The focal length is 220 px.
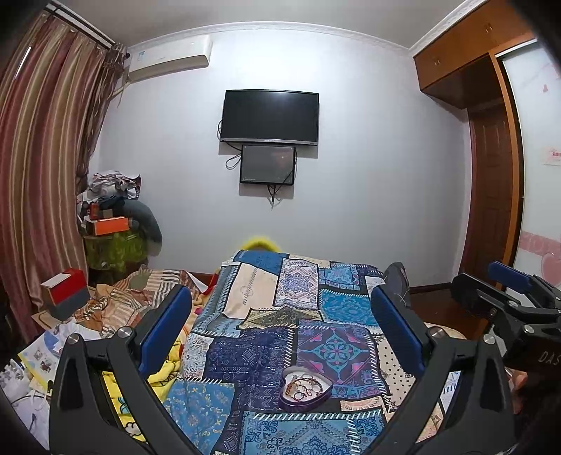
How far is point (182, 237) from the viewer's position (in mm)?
1670

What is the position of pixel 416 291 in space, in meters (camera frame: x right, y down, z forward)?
(1.383, 0.678, 1.820)

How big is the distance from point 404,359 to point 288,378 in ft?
1.123

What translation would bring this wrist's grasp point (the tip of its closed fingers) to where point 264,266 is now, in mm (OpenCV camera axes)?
(-75, 144, 791)

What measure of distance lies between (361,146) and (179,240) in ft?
5.559

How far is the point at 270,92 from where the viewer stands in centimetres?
142.9

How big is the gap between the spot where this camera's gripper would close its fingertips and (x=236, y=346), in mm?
424

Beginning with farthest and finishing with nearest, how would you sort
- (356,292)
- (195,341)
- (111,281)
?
(111,281)
(356,292)
(195,341)

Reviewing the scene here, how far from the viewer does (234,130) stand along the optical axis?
146.9 centimetres

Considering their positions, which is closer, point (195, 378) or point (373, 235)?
point (195, 378)

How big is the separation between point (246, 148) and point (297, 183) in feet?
1.548

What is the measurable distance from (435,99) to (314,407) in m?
2.532

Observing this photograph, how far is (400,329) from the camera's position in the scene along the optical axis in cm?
7.9

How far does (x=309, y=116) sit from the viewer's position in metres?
1.468

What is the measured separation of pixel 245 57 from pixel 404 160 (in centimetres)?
164.9

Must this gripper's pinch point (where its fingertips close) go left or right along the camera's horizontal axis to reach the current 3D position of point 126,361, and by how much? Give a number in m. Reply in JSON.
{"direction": "left", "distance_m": 0.056}

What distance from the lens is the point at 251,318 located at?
2.098 feet

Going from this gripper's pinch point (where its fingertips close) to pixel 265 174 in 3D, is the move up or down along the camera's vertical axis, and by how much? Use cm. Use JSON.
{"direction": "up", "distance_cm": 40.3}

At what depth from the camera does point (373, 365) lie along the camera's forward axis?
1.264ft

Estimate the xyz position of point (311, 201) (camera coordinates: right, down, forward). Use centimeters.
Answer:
(23.3, -19.0, 164.7)

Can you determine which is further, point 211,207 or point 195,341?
point 211,207

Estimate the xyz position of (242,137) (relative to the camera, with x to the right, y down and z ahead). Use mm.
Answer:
(-289, -651, 1480)

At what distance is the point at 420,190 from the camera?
5.412 feet

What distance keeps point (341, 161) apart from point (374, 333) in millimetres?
1375

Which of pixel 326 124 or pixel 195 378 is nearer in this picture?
pixel 195 378

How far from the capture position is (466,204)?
5.434ft

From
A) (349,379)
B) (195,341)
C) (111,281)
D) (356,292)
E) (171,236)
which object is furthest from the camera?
(171,236)
